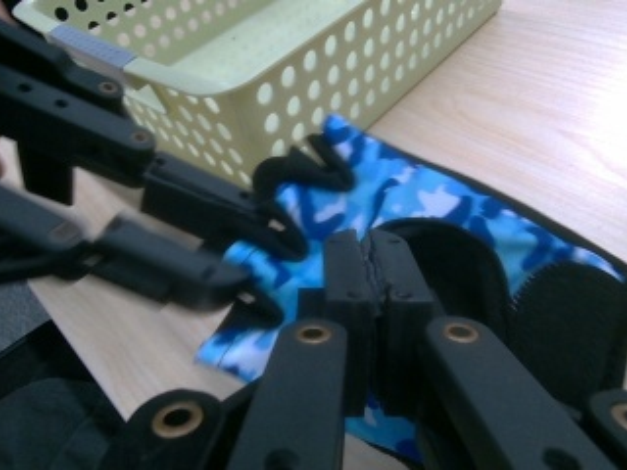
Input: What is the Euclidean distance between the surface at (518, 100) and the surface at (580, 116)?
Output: 1.4in
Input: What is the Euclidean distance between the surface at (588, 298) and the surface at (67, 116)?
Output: 5.8in
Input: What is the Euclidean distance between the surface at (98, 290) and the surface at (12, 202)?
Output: 5.0in
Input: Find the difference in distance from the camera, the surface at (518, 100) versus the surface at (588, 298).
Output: 6.8in
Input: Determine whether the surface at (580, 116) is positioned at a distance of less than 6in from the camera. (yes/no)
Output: No
